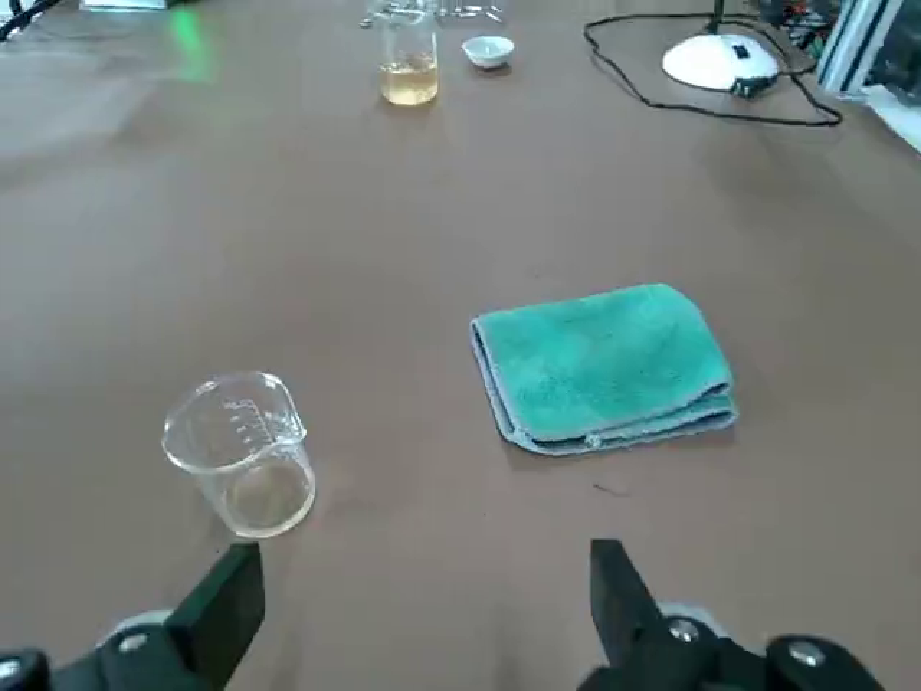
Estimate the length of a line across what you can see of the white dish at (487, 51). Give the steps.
Real span ≈ 6.1 cm
Opposite edges: (465, 52), (511, 52)
Span in pixels = 511 - 465 = 46 px
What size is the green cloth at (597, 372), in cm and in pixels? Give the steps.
Real span ≈ 14.6 cm
Opposite edges: (488, 392), (720, 350)
Span in pixels = sqrt((720 - 488)^2 + (392 - 350)^2) = 236 px
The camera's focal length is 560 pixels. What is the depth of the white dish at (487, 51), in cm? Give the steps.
Distance = focal length * real span / span in pixels = 560 * 6.1 / 46 = 74.3 cm
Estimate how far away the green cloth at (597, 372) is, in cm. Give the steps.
Distance = focal length * real span / span in pixels = 560 * 14.6 / 236 = 34.6 cm
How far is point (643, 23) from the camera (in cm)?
86.5
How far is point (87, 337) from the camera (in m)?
0.404
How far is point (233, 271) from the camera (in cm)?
45.4
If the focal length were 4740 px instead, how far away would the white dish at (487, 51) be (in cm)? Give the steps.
Distance = focal length * real span / span in pixels = 4740 * 6.1 / 46 = 628.6 cm
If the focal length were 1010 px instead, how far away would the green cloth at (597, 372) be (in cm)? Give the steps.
Distance = focal length * real span / span in pixels = 1010 * 14.6 / 236 = 62.5 cm
